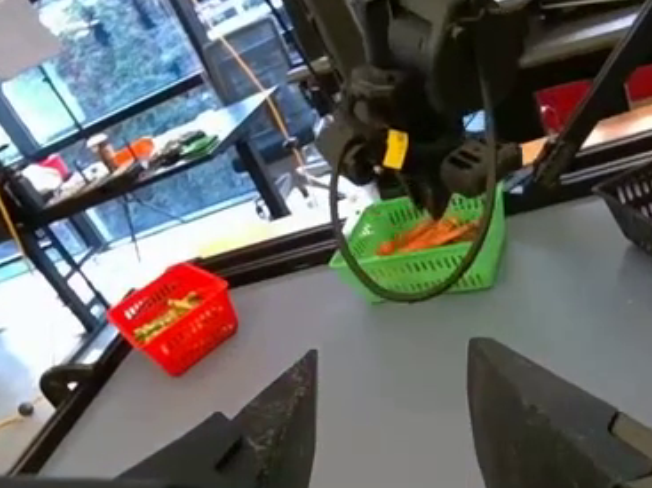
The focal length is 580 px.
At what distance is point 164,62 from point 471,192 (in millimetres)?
3322

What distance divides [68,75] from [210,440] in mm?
3878

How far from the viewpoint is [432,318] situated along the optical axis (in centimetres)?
49.9

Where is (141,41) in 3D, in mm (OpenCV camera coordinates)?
(-1064, -1164, 3351)

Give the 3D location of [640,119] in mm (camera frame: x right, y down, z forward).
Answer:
(345, -136, 631)

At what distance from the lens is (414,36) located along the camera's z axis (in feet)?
1.18

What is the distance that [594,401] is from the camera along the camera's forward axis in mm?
76

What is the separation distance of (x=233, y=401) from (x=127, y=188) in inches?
69.08

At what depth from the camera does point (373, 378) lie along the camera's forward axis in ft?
1.52

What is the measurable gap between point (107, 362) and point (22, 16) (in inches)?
125.86

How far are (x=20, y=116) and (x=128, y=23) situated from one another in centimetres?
95.6

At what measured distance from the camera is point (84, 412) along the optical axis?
618 mm

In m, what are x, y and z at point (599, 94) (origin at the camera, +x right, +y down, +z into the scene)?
(0.244, -0.133, 0.514)

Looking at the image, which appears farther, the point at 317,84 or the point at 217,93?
the point at 217,93

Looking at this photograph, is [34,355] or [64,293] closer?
[64,293]

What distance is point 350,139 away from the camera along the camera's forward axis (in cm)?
42.3

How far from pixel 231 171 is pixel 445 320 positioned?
326.4 cm

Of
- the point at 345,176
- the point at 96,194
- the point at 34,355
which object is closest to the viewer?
the point at 345,176

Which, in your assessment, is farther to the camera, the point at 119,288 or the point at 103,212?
the point at 103,212

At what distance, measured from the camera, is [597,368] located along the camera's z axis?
0.38 meters

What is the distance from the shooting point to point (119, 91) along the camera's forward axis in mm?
3493

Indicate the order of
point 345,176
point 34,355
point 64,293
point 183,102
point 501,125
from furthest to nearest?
point 183,102, point 34,355, point 64,293, point 501,125, point 345,176

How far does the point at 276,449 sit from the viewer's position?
0.07 meters
